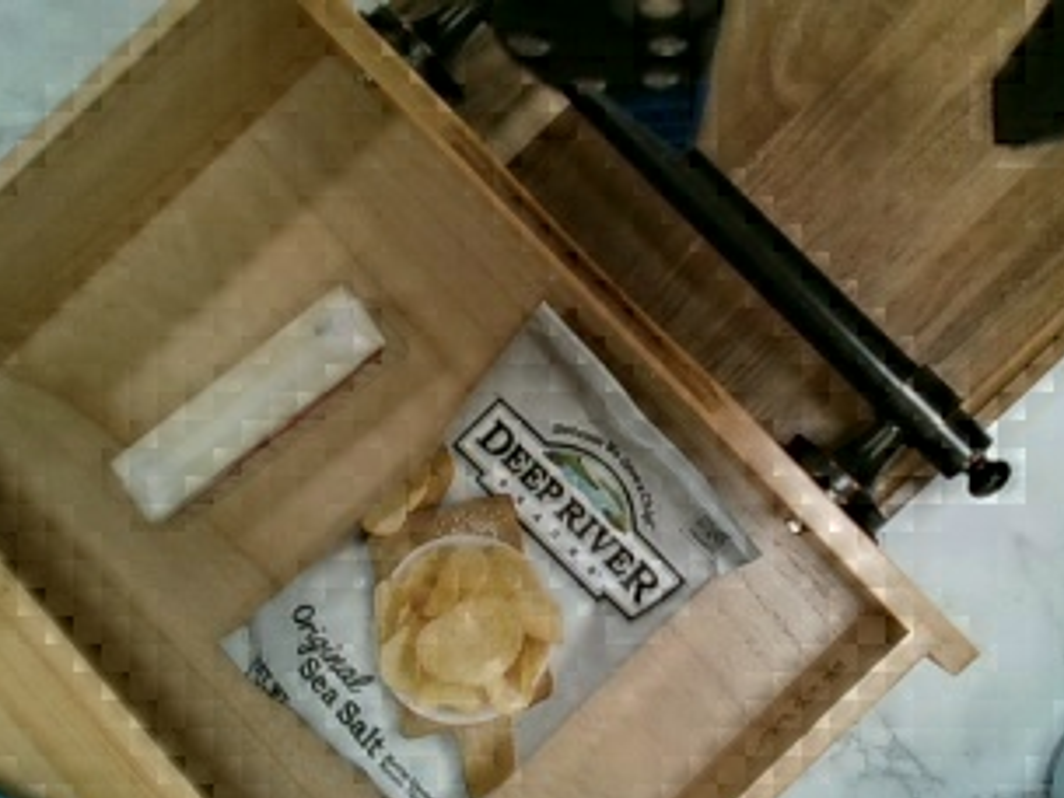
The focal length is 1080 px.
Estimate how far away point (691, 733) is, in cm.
43.8
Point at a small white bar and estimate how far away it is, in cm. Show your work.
Pixel: (246, 404)
Edge pixels: (132, 494), (367, 312)
Apparent size = √((367 − 132)² + (494 − 312)²) = 297 px
Real size ≈ 12.1 cm
Distance from the camera = focal length × real size ÷ apparent size = 1080 × 12.1 ÷ 297 = 44.0 cm
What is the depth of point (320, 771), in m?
0.450
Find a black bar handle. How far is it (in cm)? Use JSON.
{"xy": [785, 292], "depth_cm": 39.2}
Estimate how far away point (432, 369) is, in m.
0.458
